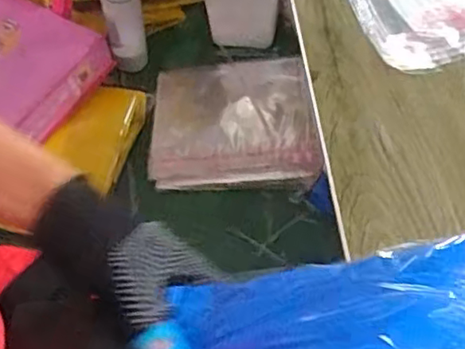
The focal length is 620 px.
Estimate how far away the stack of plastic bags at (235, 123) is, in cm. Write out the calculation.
Endpoints: (148, 154), (323, 154)
True size ≈ 29.7 cm
Size in the image = 323 − 148 = 175 px
Distance = focal length × true size / size in the image = 620 × 29.7 / 175 = 105.2 cm
